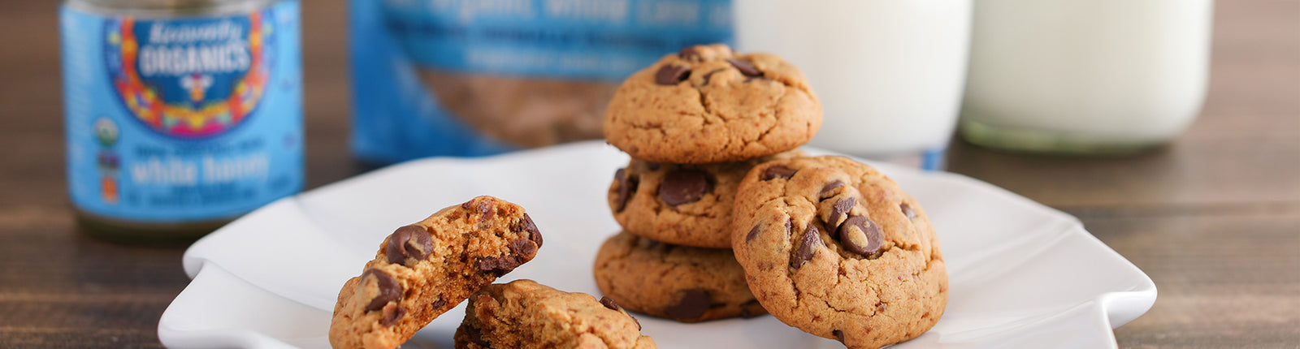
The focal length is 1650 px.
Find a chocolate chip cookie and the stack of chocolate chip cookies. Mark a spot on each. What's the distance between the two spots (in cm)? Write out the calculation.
Chocolate chip cookie: pixel (712, 106), depth ≈ 44.6 cm
Stack of chocolate chip cookies: pixel (695, 175), depth ≈ 45.9 cm
Offset in the image plane ≈ 1.9 cm
Depth offset = 45.9 − 44.6 = 1.3 cm
Distance = √(offset in the image plane² + depth offset²) = √(1.9² + 1.3²) = 2.3 cm
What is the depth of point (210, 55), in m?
0.504
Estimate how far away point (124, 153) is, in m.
0.510
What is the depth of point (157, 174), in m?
0.512
